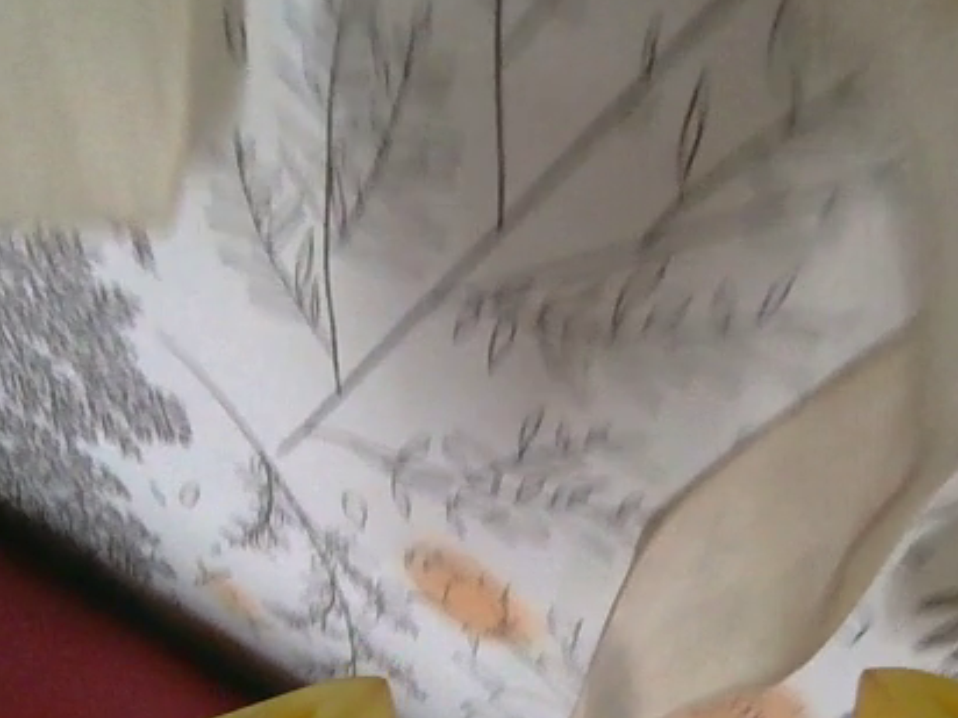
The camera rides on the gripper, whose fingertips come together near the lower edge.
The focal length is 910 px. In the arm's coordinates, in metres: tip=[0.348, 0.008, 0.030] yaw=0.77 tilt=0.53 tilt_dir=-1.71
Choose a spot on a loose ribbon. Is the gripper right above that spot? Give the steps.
Loose ribbon: pixel (761, 558)
Where the gripper would land: (685, 591)
Error right in the image ≈ 0.007 m
Error up in the image ≈ 0.010 m
Image right, in the arm's axes = (cos(yaw), sin(yaw)) = (cos(0.77), sin(0.77)) = (0.718, 0.696)
Image up, in the arm's axes = (-sin(yaw), cos(yaw)) = (-0.696, 0.718)
Move = error right · image right + error up · image up = 0.007 · (0.718, 0.696) + 0.010 · (-0.696, 0.718) = (-0.002, 0.012) m
New position = tip + move = (0.348, 0.008) + (-0.002, 0.012) = (0.346, 0.020) m
Distance to move = √((-0.002)² + 0.012²) = 0.012 m
Lined up (within 0.02 m)? 0.012 < 0.02, so yes
